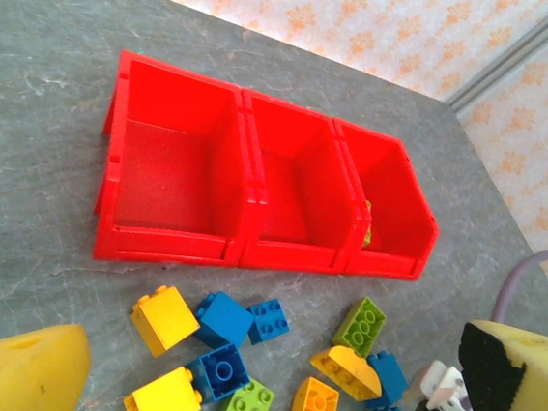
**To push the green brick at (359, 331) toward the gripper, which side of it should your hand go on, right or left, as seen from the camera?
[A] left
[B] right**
[B]

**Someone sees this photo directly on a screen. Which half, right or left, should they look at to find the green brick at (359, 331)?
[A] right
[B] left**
[A]

